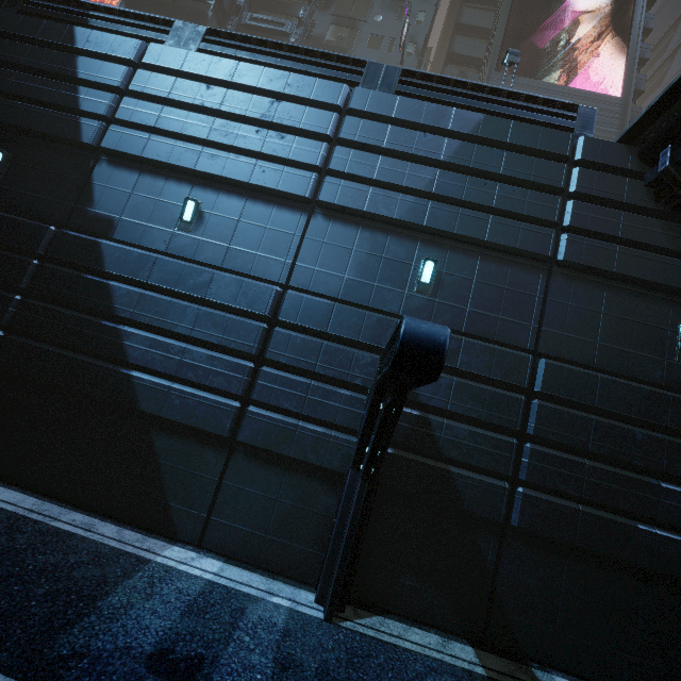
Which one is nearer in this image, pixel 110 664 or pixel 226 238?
pixel 110 664

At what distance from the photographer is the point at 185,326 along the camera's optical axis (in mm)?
7895

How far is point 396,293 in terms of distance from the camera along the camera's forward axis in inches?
321

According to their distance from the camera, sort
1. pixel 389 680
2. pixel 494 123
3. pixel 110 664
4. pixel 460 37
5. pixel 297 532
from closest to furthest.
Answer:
pixel 110 664 < pixel 389 680 < pixel 297 532 < pixel 494 123 < pixel 460 37

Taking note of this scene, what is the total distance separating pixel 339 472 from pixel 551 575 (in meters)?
4.70

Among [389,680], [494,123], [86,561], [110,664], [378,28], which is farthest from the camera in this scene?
[378,28]

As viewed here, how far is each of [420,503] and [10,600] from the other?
6.64m

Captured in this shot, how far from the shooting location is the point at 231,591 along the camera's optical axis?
19.9ft

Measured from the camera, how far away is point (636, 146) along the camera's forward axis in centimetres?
879

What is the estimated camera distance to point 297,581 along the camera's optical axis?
7.03 metres

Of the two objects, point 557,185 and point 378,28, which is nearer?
point 557,185

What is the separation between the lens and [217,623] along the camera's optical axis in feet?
17.1

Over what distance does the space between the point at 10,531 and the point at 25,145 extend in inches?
381

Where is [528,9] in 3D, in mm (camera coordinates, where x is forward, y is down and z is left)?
(43750, -42588, -24131)

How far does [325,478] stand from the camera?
289 inches

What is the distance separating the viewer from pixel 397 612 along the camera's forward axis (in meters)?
6.80

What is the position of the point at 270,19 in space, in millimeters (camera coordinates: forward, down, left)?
(23406, -22053, 4791)

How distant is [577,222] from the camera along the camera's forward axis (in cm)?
817

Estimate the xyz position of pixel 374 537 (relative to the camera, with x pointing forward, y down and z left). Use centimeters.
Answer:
(709, 411, -70)

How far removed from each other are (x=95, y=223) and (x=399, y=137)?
812 centimetres

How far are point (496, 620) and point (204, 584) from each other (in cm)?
566

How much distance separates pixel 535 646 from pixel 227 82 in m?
15.0

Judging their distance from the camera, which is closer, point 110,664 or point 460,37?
point 110,664
